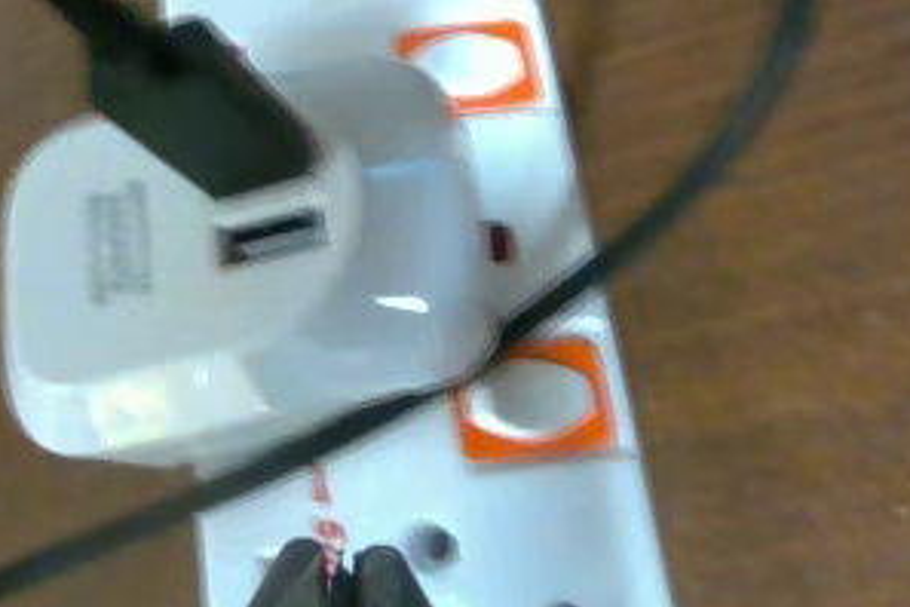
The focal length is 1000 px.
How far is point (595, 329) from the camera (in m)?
0.148
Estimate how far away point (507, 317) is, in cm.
14.7
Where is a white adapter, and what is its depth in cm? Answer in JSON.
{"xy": [216, 320], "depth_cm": 12.6}
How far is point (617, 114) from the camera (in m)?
0.178
